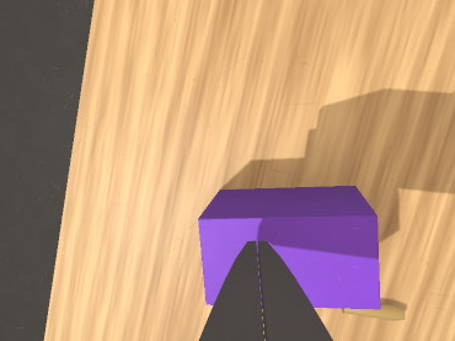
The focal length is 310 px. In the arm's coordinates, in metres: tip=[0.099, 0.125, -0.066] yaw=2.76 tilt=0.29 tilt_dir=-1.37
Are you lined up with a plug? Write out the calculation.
Plug: at (378, 314)
Spot straight below the gripper: (258, 239)
Error right in the image ≈ 0.068 m
Error up in the image ≈ -0.061 m
Image right, in the arm's axes = (cos(yaw), sin(yaw)) = (cos(2.76), sin(2.76)) = (-0.928, 0.372)
Image up, in the arm's axes = (-sin(yaw), cos(yaw)) = (-0.372, -0.928)
Move = error right × image right + error up × image up = 0.068 × (-0.928, 0.372) + (-0.061) × (-0.372, -0.928) = (-0.040, 0.082) m
Target = tip + move = (0.099, 0.125) + (-0.040, 0.082) = (0.059, 0.207) m
Length of the move = √((-0.040)² + 0.082²) = 0.091 m
Lined up (within 0.02 m)? 0.091 ≥ 0.02, so no
